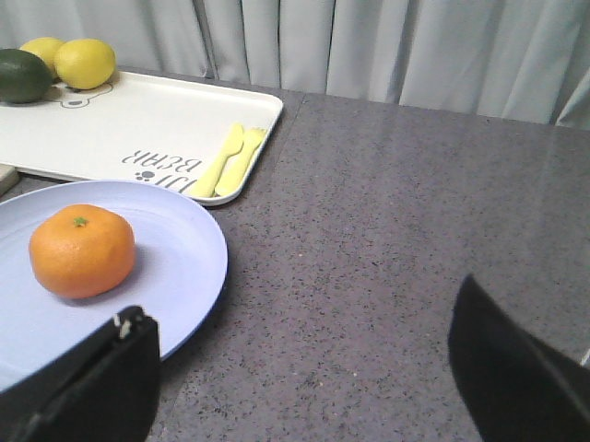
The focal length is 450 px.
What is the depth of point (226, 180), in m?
0.485
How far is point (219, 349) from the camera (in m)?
0.330
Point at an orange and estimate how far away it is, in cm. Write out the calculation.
Location: (83, 248)
Opposite edges: (82, 204), (82, 297)
Span in the image = 297 - 204 = 93 px
True span ~ 7.0 cm
Distance = focal length * true span / span in the image = 450 * 7.0 / 93 = 33.9 cm
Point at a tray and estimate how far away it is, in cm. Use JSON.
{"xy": [140, 128], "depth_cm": 57.1}
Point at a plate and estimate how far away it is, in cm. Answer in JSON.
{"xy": [175, 281], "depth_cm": 37.3}
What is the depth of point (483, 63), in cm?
63.9
